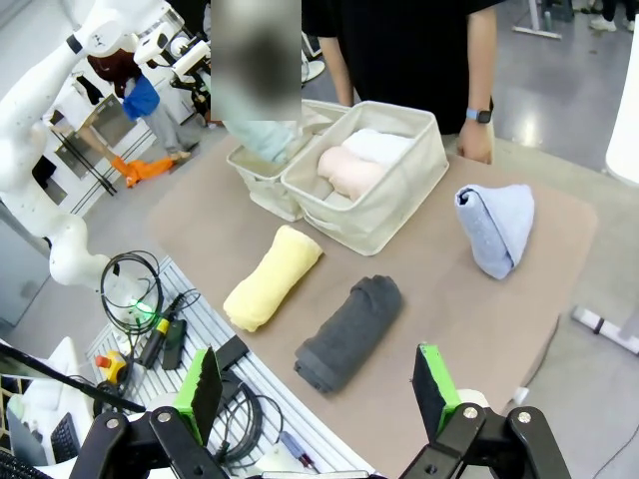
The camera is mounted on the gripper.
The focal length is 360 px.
<question>Tell me how far into the scene the surface at (x=323, y=331) sits, measured from the camera. Reply in plain English.</question>
<answer>55.3 centimetres.</answer>
<question>Does the surface at (x=348, y=33) appear closer to the camera than the surface at (x=309, y=352) in this picture? (yes/no)</question>
<answer>no</answer>
<question>Which sits closer to the camera, the surface at (x=67, y=64) or the surface at (x=583, y=51), in this frame? Reply in plain English.</question>
<answer>The nearer one is the surface at (x=67, y=64).</answer>
<question>The surface at (x=346, y=324) — depth? Reply in plain English.</question>
<answer>Close to 54.3 centimetres.</answer>
<question>Camera distance of the surface at (x=394, y=391)? Reply in plain English.</question>
<answer>Looks like 52.2 centimetres.</answer>
